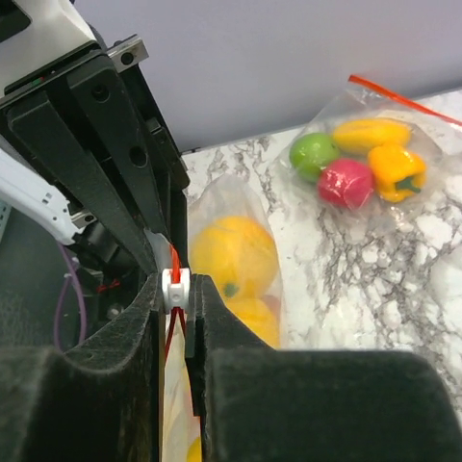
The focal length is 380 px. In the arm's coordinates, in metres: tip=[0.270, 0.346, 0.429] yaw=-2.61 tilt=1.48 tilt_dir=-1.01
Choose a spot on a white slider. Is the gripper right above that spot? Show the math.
White slider: pixel (175, 281)
Going straight down, the gripper lands at: (288, 420)
Offset right in the picture ≈ 0.002 m
Offset up in the picture ≈ -0.008 m (as if seen from straight overhead; perspective puts the point's pixel above the landing spot)
Picture right, in the arm's axes = (cos(yaw), sin(yaw)) = (cos(-2.61), sin(-2.61)) = (-0.862, -0.507)
Picture up, in the arm's axes = (-sin(yaw), cos(yaw)) = (0.507, -0.862)
Move = offset right × picture right + offset up × picture up = 0.002 × (-0.862, -0.507) + (-0.008) × (0.507, -0.862) = (-0.006, 0.006) m
New position = tip + move = (0.270, 0.346) + (-0.006, 0.006) = (0.264, 0.352) m
Length of the move = √((-0.006)² + 0.006²) = 0.008 m
Lined up (within 0.02 m)? 0.008 < 0.02, so yes
